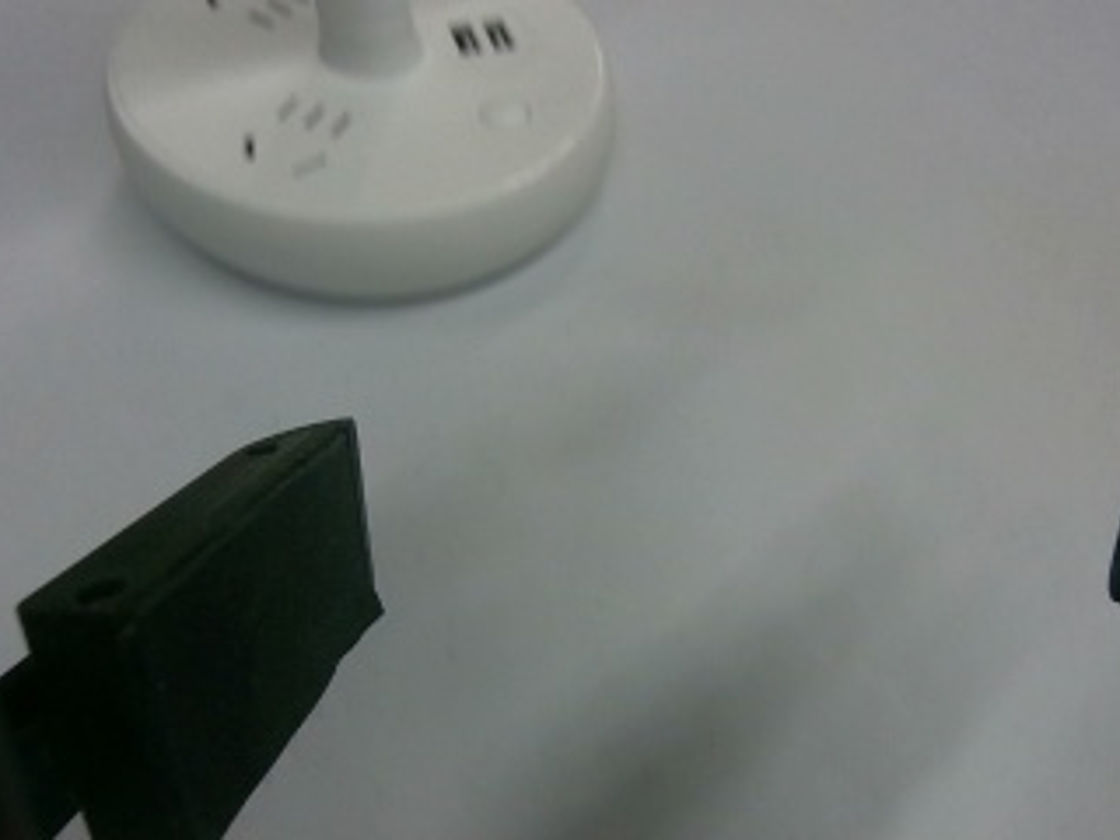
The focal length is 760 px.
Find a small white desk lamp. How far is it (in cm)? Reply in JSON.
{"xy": [362, 141], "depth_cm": 16.8}
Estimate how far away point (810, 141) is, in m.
0.237
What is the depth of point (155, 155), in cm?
15.7
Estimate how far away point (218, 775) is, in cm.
6.6
